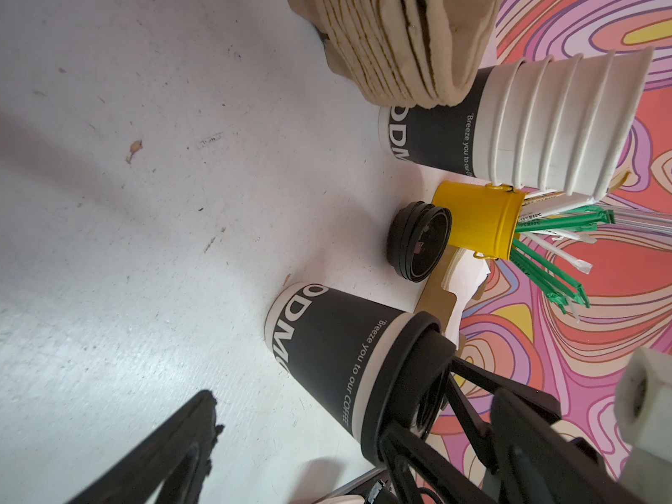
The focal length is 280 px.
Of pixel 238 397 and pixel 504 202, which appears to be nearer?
pixel 238 397

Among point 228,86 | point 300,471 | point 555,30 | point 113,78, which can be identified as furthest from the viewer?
point 555,30

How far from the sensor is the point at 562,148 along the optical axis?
0.559 feet

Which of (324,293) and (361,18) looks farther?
(324,293)

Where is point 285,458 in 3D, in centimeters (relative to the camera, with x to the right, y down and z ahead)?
(-4.8, 18.9, 28.1)

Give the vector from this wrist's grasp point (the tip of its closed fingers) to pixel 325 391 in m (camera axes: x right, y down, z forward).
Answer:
(-0.011, 0.029, 0.075)

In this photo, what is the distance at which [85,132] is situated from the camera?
0.117m

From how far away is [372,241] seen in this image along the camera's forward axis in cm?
30.8

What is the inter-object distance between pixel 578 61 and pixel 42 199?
0.936 ft

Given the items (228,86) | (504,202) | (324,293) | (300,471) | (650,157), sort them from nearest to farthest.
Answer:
(228,86), (324,293), (300,471), (504,202), (650,157)

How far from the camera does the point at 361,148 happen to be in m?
0.253

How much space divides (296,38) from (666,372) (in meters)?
0.238

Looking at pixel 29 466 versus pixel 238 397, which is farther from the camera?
pixel 238 397

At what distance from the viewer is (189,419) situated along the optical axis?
0.274ft

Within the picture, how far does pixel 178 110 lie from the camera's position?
13.9 cm

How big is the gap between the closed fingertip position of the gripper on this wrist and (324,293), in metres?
0.113

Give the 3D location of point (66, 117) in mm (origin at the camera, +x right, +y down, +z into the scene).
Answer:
(-102, -48, 112)

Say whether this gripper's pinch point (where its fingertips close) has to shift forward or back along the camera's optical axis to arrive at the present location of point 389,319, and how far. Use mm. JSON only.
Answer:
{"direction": "forward", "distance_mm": 75}

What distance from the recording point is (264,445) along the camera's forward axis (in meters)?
0.252

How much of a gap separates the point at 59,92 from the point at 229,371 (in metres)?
0.166

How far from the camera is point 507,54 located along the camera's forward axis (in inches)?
20.06

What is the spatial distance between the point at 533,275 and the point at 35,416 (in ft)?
1.446

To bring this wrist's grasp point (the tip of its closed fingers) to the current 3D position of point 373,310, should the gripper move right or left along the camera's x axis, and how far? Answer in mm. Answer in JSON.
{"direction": "right", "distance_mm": 19}

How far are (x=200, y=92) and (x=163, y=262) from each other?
0.273 feet

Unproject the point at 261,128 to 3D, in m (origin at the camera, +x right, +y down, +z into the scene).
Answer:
(-0.045, -0.071, 0.175)

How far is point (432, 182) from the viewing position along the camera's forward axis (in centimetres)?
39.9

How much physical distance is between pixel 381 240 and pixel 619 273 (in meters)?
0.746
